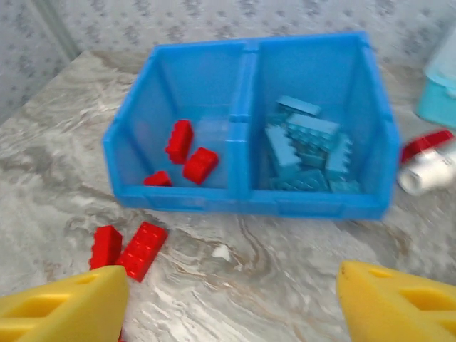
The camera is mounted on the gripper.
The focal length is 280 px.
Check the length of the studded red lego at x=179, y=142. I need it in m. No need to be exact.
Around 0.07 m.

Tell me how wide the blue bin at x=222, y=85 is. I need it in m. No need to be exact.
Around 0.30 m.

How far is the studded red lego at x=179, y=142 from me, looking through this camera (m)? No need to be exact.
Around 0.40 m.

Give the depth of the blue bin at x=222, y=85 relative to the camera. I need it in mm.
Around 454 mm.

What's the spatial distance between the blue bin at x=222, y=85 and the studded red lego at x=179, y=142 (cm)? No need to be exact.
Around 13 cm.

